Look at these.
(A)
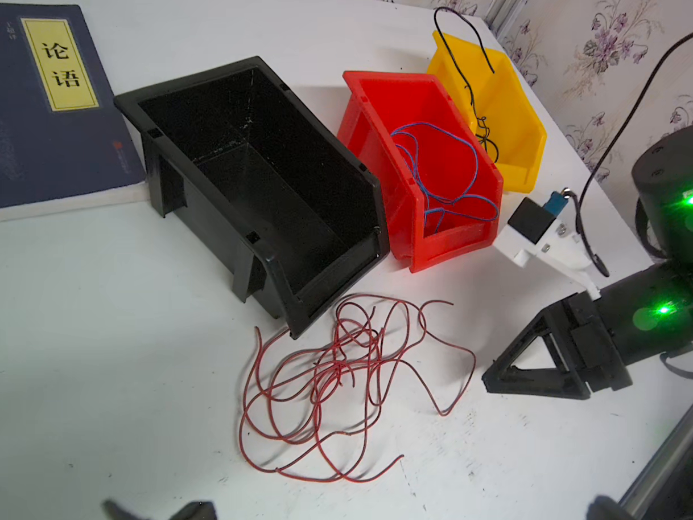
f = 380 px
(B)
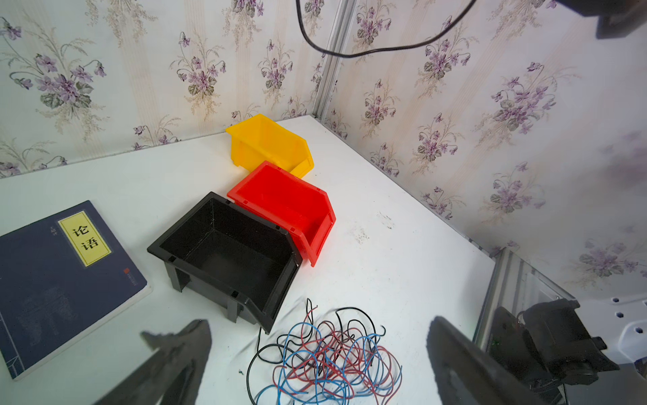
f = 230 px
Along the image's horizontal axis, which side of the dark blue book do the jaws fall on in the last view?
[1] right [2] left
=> 1
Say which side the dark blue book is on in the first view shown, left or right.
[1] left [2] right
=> 1
